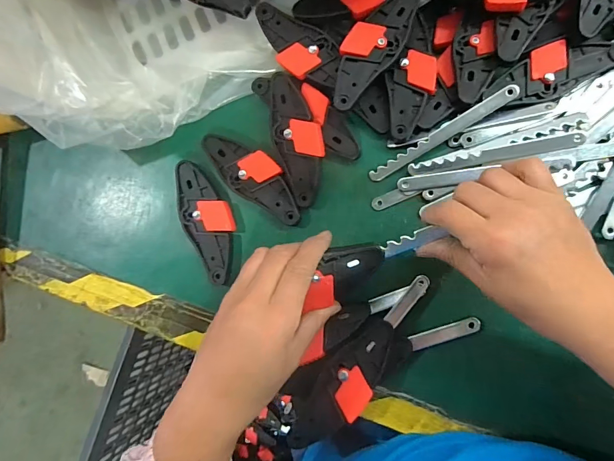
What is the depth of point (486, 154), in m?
0.332
